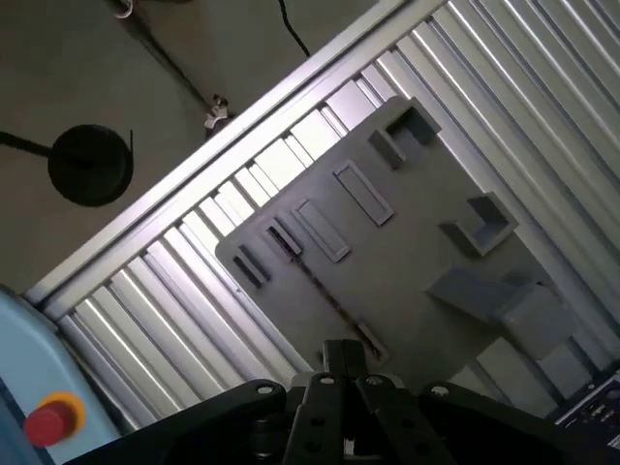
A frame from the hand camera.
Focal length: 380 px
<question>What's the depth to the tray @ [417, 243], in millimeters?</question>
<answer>323 millimetres</answer>
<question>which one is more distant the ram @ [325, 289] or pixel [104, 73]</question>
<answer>pixel [104, 73]</answer>
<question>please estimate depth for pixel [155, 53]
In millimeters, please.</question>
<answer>496 millimetres</answer>
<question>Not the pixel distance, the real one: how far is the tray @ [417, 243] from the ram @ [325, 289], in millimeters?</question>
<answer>87 millimetres</answer>
